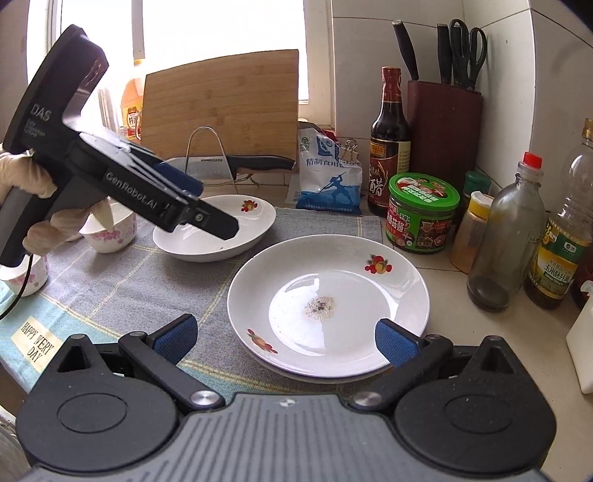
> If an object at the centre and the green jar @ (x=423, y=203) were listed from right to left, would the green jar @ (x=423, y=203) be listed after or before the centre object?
Before
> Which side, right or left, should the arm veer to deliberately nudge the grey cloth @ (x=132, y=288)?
Left
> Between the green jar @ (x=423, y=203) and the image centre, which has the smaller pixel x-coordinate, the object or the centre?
The centre
